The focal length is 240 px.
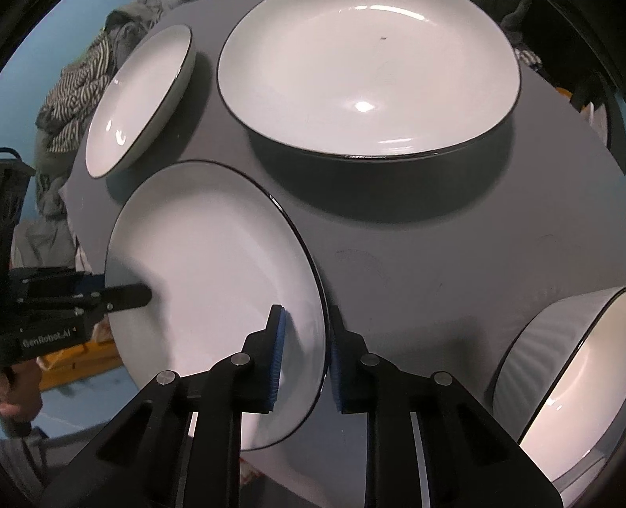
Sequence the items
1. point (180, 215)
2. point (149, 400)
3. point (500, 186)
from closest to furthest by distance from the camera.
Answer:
1. point (149, 400)
2. point (500, 186)
3. point (180, 215)

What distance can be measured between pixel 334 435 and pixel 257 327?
3.49 inches

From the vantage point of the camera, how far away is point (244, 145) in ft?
0.42

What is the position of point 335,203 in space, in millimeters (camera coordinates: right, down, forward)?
(11, -24, 115)

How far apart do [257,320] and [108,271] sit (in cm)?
11.3

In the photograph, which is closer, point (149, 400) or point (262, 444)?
point (149, 400)

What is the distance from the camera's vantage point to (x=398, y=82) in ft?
0.33

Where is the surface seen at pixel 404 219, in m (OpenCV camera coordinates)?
(0.043, -0.016, 0.107)

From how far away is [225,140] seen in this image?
131mm

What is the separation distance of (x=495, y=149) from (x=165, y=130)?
0.23m

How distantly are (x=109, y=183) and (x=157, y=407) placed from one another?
0.23m

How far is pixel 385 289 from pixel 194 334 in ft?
0.37

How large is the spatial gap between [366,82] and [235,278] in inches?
4.94

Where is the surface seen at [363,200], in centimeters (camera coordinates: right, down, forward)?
(2.4, -2.5, 11.1)

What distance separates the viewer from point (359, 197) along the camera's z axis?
0.367ft

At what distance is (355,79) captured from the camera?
0.347ft

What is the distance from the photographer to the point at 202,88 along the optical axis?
0.455ft

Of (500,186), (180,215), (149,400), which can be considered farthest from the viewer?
(180,215)

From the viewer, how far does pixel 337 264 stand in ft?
0.38

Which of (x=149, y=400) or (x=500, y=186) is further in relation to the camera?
(x=500, y=186)

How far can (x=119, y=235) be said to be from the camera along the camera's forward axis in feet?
0.39

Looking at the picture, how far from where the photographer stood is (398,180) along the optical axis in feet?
0.35

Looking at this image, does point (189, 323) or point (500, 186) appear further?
point (189, 323)
